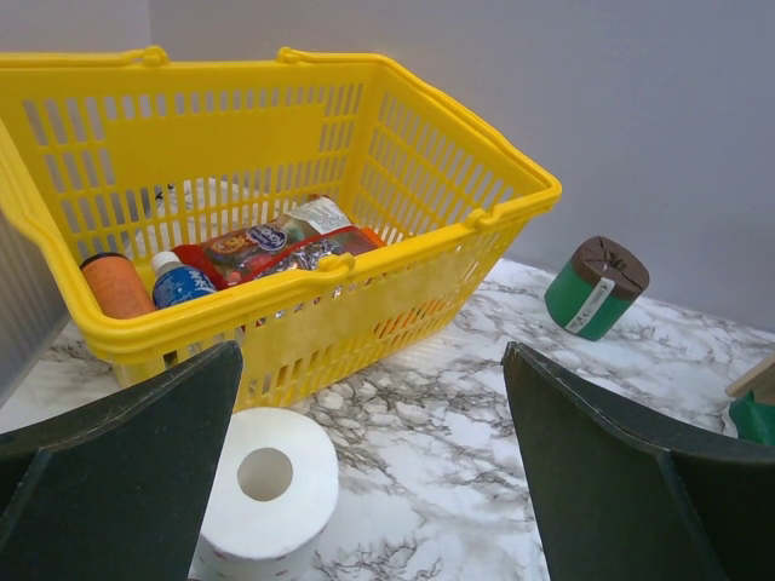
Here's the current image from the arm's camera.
What move, in centimeters along the camera axes (x right, y down, z forward), would bring the gripper's fingertips exactly to the small bottle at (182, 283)?

(-21.1, -3.2, 34.3)

hey, could you tell me where the white paper towel roll is compared to the gripper's fingertips? i'd like x, y, z in centimeters, with the camera's axes being x right, y down, z forward.

(-7.7, 12.0, 19.3)

